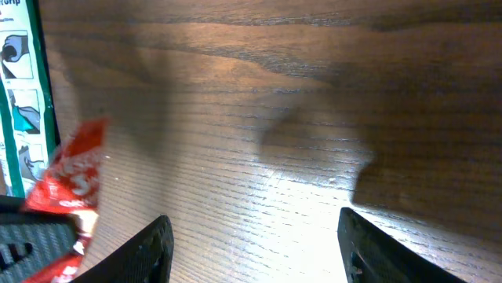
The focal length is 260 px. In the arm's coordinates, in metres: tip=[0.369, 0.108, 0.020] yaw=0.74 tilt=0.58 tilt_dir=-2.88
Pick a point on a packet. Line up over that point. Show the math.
Packet: at (63, 195)
Going straight down, the gripper lands at: (282, 203)
Gap right in the picture ≈ -0.073 m
Gap up in the picture ≈ 0.009 m
Picture right, in the arm's axes = (cos(yaw), sin(yaw)) = (cos(0.74), sin(0.74)) = (0.738, 0.674)
Picture up, in the arm's axes = (-sin(yaw), cos(yaw)) = (-0.674, 0.738)
Move = gap right · picture right + gap up · picture up = -0.073 · (0.738, 0.674) + 0.009 · (-0.674, 0.738) = (-0.060, -0.043) m
Target = tip + move = (0.369, 0.108) + (-0.060, -0.043) = (0.309, 0.065) m
Length of the move = √((-0.060)² + (-0.043)²) = 0.074 m
Already lined up (within 0.02 m)? 0.074 ≥ 0.02, so no
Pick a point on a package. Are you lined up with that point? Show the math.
Package: at (28, 137)
Going straight down, the gripper lands at: (282, 203)
Gap right in the picture ≈ -0.238 m
Gap up in the picture ≈ 0.013 m
Picture right, in the arm's axes = (cos(yaw), sin(yaw)) = (cos(0.74), sin(0.74)) = (0.738, 0.674)
Picture up, in the arm's axes = (-sin(yaw), cos(yaw)) = (-0.674, 0.738)
Move = gap right · picture right + gap up · picture up = -0.238 · (0.738, 0.674) + 0.013 · (-0.674, 0.738) = (-0.184, -0.151) m
Target = tip + move = (0.369, 0.108) + (-0.184, -0.151) = (0.185, -0.043) m
Length of the move = √((-0.184)² + (-0.151)²) = 0.238 m
Lined up (within 0.02 m)? 0.238 ≥ 0.02, so no
